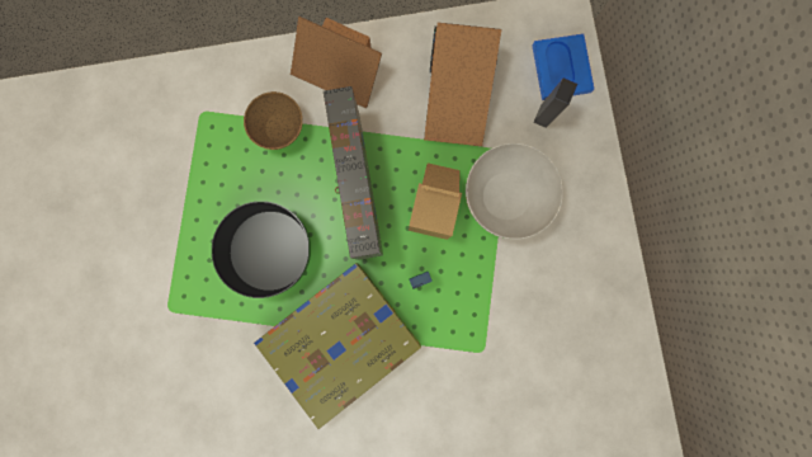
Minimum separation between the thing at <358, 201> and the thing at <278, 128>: 4.2 cm
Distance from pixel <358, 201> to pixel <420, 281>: 14.3 cm
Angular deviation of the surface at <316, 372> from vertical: 90 degrees
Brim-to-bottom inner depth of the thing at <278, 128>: 4.0 cm
